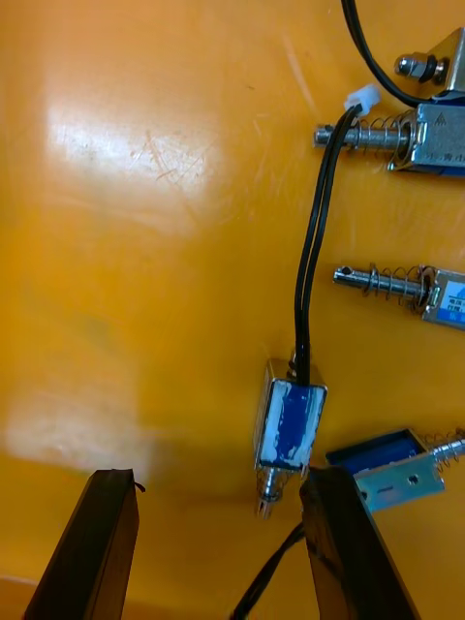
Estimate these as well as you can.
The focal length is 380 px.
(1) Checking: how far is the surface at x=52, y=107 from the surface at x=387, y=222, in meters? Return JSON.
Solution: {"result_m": 0.097}
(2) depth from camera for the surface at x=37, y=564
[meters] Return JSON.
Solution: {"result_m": 0.134}
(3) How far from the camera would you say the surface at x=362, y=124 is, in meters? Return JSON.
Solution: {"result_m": 0.097}
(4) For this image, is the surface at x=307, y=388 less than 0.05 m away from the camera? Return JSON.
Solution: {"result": false}
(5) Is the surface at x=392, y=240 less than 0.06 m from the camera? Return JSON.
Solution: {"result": false}
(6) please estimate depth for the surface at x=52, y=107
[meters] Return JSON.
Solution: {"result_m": 0.101}
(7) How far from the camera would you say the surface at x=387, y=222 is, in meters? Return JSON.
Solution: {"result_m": 0.106}
